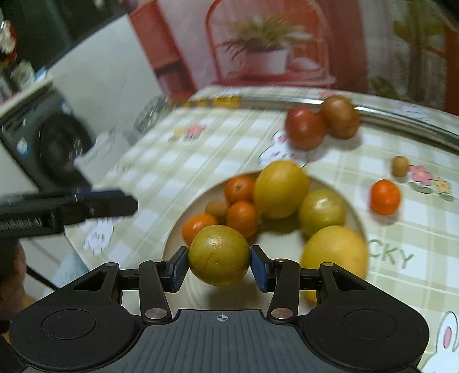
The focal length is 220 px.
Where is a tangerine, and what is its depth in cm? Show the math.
Position in the image: (243, 215)
Endpoints: (229, 208), (257, 226)
Span in the image = √((257 - 229)² + (226 - 208)²) = 33 px
Real span ≈ 3.3 cm
Distance from the camera = focal length × real span / span in the image = 220 × 3.3 / 33 = 22.0 cm
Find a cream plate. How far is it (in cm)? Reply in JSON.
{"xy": [281, 238], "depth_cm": 20.7}
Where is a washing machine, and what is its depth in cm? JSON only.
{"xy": [42, 135], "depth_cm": 87.6}
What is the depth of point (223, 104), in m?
0.452
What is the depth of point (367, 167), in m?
0.232
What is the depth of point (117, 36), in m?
0.905
